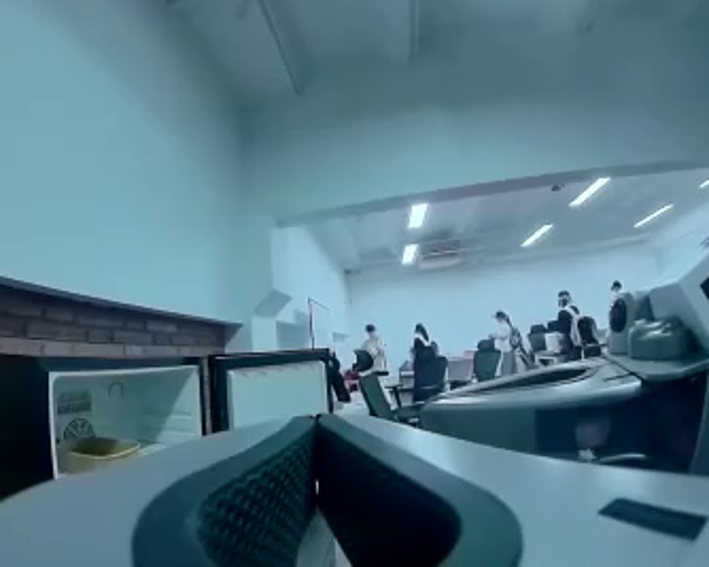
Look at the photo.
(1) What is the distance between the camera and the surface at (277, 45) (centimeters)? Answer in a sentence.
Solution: It's about 176 cm away.
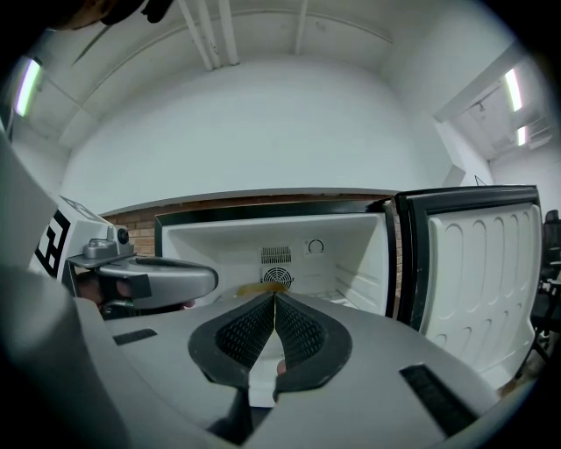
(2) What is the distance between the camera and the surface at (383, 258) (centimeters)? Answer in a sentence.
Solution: It's about 18 cm away.
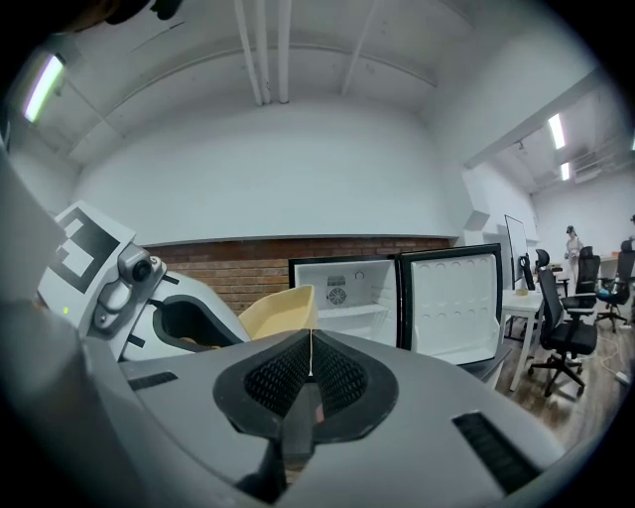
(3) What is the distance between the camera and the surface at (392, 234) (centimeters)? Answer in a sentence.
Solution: It's about 105 cm away.
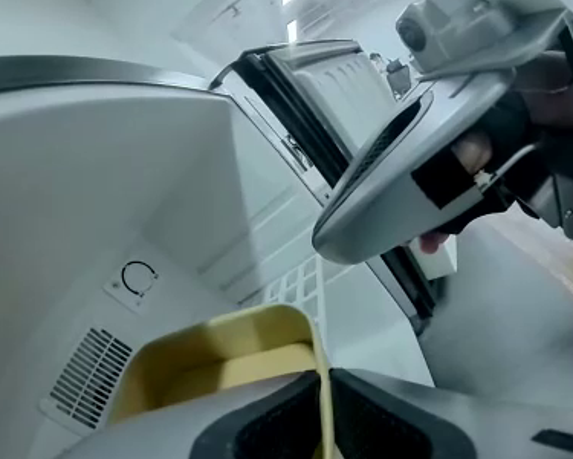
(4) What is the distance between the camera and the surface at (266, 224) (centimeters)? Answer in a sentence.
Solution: It's about 28 cm away.
